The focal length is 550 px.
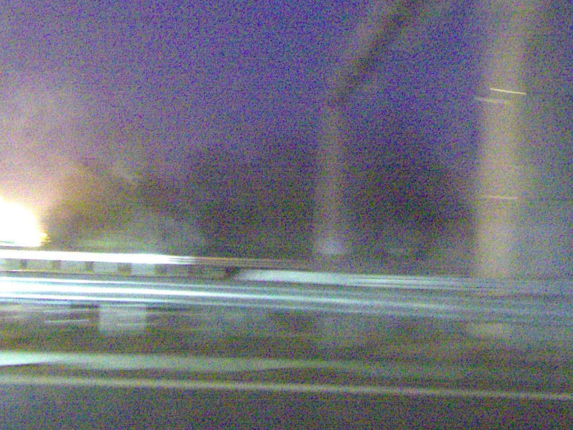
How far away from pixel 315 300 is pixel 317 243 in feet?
48.2

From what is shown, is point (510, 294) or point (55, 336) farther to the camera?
point (510, 294)

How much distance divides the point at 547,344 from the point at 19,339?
6.27m

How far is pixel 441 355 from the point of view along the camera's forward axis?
20.4 feet

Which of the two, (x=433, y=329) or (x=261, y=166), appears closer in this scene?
(x=433, y=329)

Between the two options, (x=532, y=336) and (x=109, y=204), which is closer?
(x=532, y=336)

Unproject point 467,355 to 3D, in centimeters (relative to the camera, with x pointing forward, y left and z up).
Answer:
(630, -200, -152)

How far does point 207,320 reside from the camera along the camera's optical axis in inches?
290

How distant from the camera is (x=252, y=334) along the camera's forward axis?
6.54 metres

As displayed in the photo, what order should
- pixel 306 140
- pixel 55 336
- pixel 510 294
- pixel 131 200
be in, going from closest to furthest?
pixel 55 336 → pixel 510 294 → pixel 306 140 → pixel 131 200

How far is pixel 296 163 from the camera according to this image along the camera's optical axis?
35675 mm

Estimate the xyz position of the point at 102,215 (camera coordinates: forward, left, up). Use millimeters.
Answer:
(32134, 11048, -2)

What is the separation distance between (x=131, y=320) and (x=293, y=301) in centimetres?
234

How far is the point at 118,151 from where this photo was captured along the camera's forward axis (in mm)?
33196

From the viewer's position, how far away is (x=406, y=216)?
28442 mm

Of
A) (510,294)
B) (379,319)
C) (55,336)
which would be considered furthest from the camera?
(379,319)

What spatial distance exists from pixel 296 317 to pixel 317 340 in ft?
1.66

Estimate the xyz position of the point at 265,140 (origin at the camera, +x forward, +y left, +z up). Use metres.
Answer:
(37.36, 1.51, 4.78)

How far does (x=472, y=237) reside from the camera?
3310 centimetres

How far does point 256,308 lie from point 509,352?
307 centimetres

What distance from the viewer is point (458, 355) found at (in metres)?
6.32

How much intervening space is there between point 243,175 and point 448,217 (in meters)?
13.4

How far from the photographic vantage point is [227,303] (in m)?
6.51
